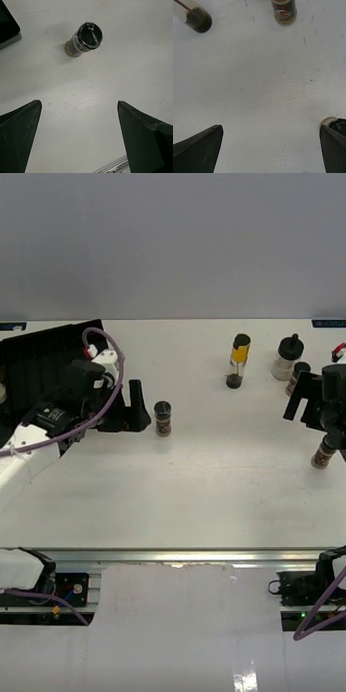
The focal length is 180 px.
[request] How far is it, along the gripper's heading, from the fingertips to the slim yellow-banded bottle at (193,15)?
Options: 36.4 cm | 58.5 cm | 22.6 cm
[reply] 22.6 cm
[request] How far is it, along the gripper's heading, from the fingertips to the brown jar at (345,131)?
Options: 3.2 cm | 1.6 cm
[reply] 3.2 cm
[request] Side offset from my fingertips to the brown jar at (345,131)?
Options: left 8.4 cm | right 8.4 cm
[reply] right 8.4 cm
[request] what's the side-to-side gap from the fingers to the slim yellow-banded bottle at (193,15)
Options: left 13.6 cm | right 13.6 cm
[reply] left 13.6 cm
